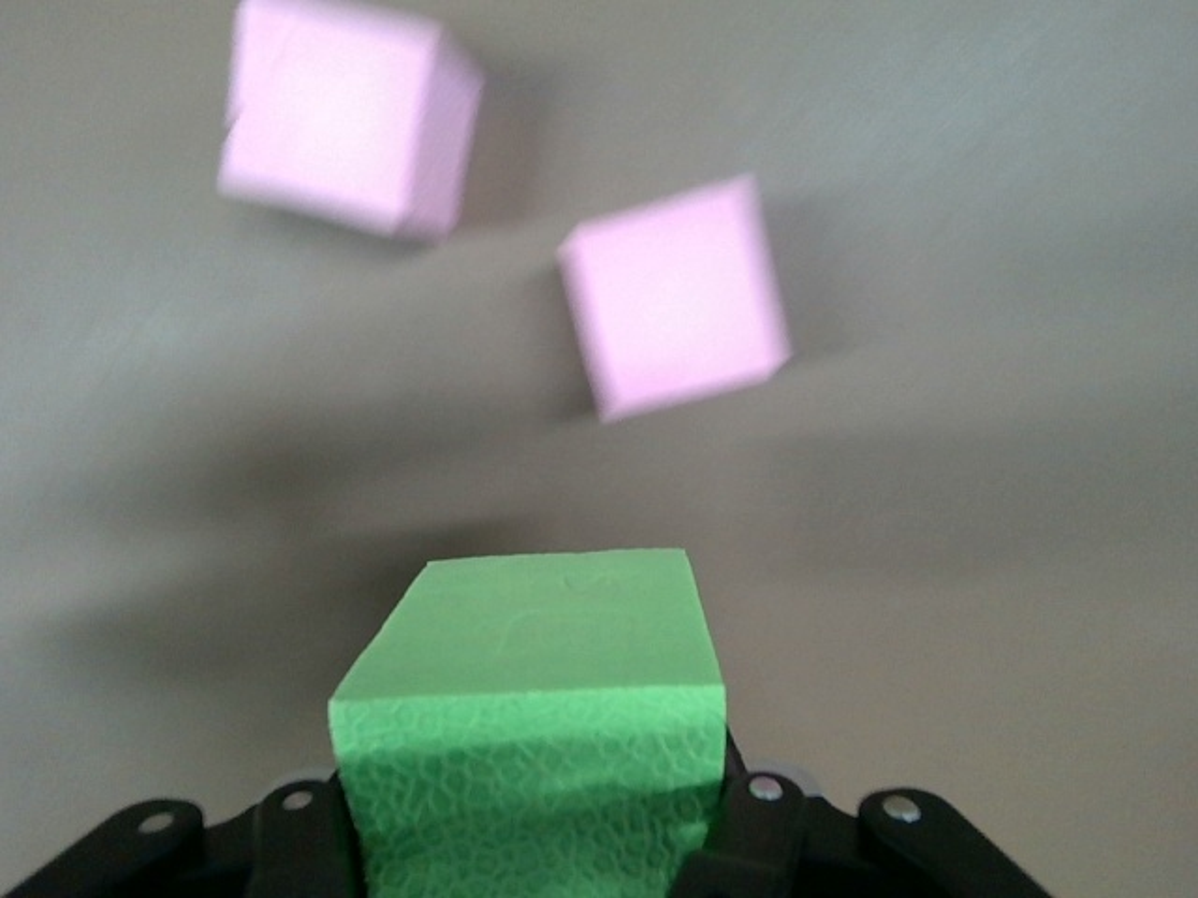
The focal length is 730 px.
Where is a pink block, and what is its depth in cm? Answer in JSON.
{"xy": [350, 98], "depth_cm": 23.3}
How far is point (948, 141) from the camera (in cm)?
27.8
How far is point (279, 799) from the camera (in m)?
0.11
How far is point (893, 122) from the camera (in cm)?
27.8
